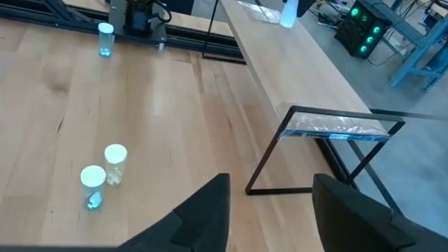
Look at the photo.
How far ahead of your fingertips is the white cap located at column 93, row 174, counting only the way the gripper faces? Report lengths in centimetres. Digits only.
21.3
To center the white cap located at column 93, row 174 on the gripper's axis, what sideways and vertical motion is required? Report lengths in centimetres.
18.5 left / 10.4 down
